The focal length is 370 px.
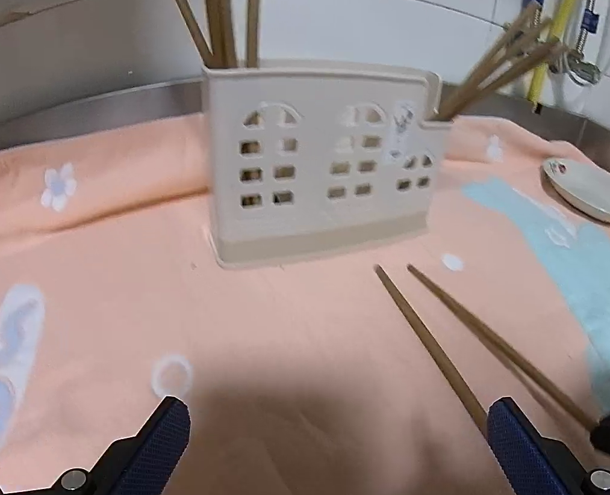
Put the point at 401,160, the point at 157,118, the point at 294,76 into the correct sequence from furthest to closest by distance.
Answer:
the point at 157,118
the point at 401,160
the point at 294,76

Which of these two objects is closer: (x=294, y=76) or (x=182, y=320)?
(x=294, y=76)

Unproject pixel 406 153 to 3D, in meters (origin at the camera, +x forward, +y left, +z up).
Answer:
(0.268, -0.075, 0.073)

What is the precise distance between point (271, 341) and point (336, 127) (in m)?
0.141

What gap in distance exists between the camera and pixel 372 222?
0.295m

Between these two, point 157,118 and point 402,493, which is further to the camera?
point 157,118

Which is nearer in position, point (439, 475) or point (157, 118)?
point (439, 475)

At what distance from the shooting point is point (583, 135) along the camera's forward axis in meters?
0.558

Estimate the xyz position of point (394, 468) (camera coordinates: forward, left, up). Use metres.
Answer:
(0.150, -0.041, -0.105)

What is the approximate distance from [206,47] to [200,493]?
23.3cm

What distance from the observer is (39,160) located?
0.952 ft

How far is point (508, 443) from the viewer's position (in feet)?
0.269

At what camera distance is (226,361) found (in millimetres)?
202

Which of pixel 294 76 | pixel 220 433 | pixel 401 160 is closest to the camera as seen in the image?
pixel 220 433

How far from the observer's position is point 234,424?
0.169 metres

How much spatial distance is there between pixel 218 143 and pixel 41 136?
0.223 m

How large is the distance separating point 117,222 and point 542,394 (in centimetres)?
37.2

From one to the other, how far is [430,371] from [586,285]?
8.57 inches

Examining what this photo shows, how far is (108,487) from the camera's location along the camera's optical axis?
0.061m

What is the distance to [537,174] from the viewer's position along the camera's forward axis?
48.7 cm

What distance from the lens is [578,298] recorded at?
0.266m

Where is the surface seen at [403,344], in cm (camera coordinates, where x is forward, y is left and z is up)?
(21.8, -6.1, -6.0)

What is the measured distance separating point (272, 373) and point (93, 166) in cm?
26.9
